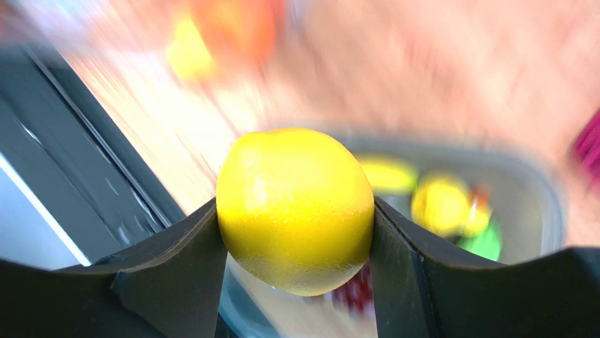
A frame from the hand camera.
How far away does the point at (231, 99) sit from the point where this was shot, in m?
0.406 metres
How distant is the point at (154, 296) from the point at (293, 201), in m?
0.052 metres
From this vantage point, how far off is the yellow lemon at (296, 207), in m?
0.106 metres
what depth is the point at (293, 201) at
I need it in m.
0.106 metres
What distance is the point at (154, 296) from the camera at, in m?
0.069 metres
